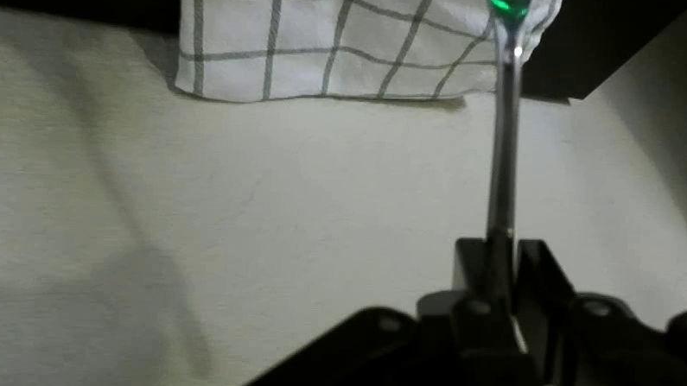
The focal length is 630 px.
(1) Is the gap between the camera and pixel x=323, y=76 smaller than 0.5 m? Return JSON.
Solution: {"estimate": true}
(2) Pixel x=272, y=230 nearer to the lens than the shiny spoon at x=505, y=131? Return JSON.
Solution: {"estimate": false}
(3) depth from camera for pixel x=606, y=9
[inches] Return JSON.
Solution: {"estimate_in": 15.9}
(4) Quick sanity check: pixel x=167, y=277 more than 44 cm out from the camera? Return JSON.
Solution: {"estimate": false}
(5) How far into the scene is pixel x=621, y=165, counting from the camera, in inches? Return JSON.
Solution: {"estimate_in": 19.4}
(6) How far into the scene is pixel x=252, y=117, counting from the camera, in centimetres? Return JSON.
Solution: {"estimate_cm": 36.5}
